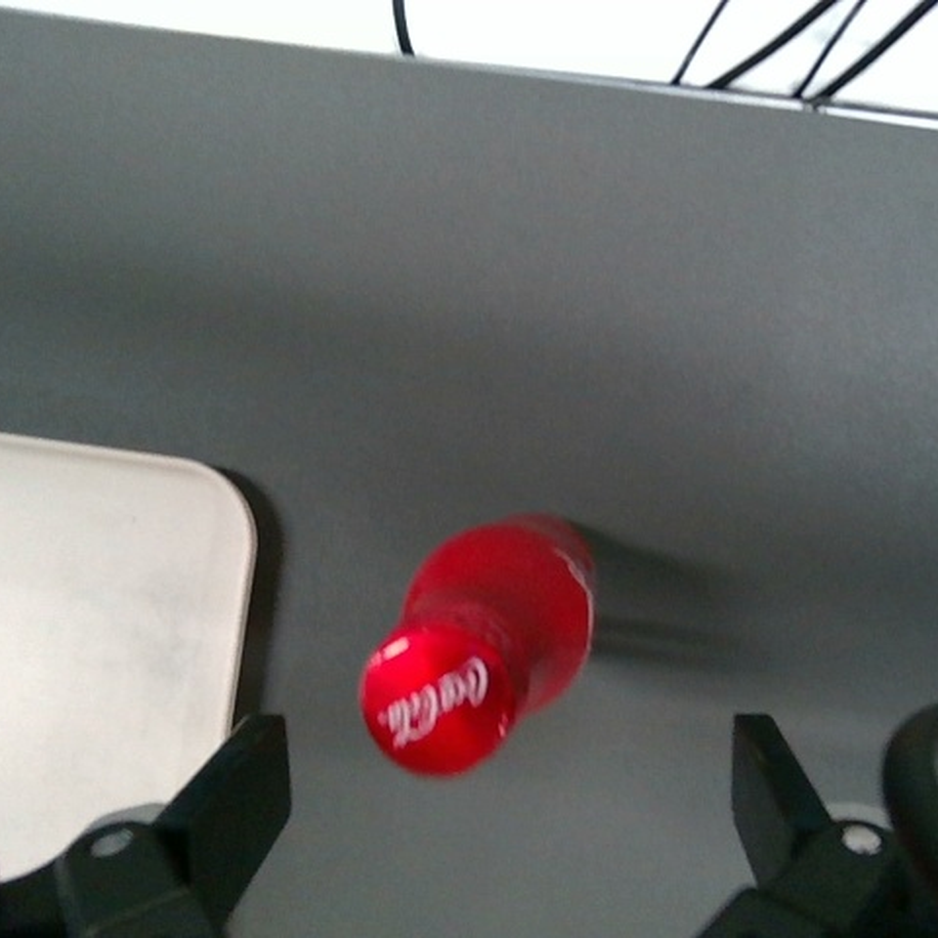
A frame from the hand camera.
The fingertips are 156 mm off the table.
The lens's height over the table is 312 mm.
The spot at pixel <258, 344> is 0 mm above the table.
